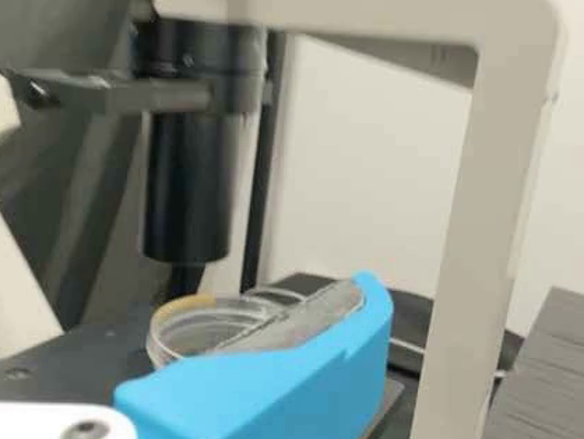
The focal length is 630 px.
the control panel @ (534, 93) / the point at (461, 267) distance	Not in frame.
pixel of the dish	(204, 330)
